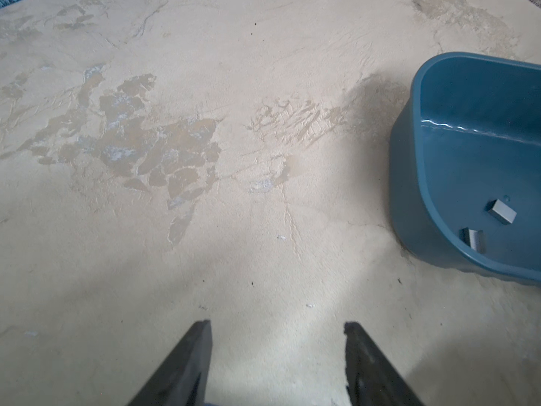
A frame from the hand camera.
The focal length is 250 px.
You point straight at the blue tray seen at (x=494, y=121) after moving 0.217 metres right and 0.037 metres up.
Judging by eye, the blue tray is 0.244 metres from the camera.
